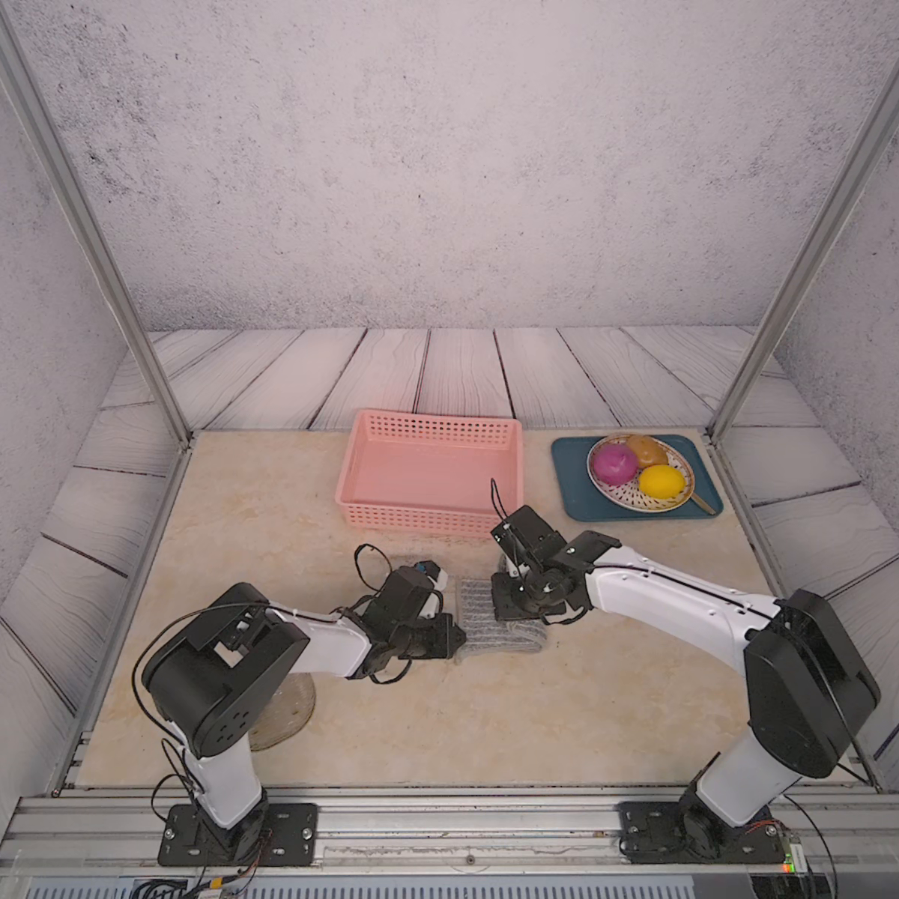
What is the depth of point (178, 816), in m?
0.758
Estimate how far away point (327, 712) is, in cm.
85.7
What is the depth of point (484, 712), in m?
0.855
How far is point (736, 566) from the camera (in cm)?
103.9
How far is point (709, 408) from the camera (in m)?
1.235
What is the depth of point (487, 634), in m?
0.905
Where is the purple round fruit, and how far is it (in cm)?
(612, 462), 108.9 cm
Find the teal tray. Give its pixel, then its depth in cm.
(569, 455), 117.7 cm
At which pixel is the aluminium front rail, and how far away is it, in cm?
(525, 835), 75.7 cm
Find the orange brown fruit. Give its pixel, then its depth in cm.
(646, 450), 111.8 cm
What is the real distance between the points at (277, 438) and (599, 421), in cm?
71.5
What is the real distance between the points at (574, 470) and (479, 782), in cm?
60.5
